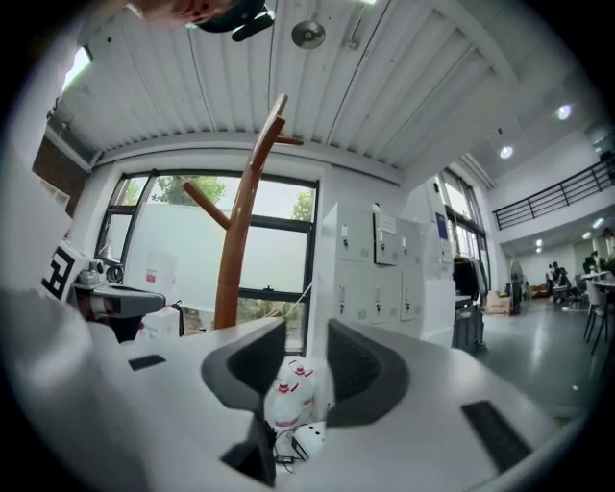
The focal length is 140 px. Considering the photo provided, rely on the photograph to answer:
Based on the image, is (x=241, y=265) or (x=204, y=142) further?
(x=204, y=142)

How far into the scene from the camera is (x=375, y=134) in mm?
1391

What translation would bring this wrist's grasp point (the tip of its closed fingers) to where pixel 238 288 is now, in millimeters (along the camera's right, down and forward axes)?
(-94, 6, 82)

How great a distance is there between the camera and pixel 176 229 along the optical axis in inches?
55.70

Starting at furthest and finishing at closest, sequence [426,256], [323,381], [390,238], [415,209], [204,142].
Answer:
[415,209]
[426,256]
[204,142]
[390,238]
[323,381]

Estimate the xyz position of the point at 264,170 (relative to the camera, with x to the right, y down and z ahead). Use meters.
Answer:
(-0.607, -1.029, 1.767)

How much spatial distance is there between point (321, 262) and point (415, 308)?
943 millimetres

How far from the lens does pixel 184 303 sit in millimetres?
1293

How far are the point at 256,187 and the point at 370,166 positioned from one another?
6.733 ft

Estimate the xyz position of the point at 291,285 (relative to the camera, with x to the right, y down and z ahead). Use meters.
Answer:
(-0.208, 0.442, 1.610)

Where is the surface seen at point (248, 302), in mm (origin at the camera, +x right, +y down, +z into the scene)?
(-683, 612, 1482)

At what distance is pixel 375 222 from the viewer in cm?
109.3

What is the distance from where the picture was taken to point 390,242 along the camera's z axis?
1096mm

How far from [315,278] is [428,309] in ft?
3.734

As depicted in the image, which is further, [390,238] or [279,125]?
[390,238]

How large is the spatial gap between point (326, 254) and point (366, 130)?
1536mm

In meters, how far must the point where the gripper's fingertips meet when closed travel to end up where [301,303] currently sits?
1.627

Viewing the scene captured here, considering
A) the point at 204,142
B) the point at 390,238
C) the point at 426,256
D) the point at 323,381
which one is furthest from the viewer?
the point at 426,256

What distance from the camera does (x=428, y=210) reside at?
6.699 feet

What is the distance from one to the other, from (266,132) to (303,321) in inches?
67.28

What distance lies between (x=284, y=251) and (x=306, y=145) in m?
1.321

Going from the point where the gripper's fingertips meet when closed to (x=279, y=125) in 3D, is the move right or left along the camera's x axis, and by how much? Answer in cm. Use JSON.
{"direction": "left", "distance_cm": 3.7}

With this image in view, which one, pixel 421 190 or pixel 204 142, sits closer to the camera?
pixel 204 142

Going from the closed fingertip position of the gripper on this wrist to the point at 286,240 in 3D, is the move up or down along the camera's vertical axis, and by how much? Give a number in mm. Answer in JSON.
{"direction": "up", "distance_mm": 129}

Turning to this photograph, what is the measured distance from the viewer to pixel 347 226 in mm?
1046

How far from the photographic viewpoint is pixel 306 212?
6.126 ft

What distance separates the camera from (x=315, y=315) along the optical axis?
1.270m
